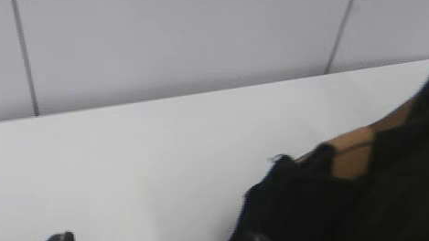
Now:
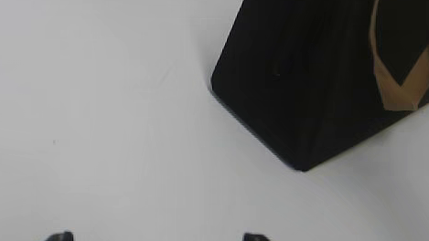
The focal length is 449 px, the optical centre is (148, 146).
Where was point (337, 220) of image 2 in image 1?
out of view
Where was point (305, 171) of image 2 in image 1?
out of view
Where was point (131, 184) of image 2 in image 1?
out of view
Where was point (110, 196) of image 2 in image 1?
out of view
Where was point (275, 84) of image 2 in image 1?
out of view
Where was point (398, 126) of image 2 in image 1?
out of view
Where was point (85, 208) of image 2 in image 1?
out of view
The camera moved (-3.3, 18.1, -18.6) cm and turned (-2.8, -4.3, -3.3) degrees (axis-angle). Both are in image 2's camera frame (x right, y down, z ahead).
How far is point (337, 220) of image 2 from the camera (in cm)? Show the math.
In image 1: out of view, so can't triangulate
Depth ≈ 39.9 cm
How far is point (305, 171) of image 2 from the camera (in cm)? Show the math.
In image 1: out of view, so can't triangulate
Depth ≈ 43.5 cm
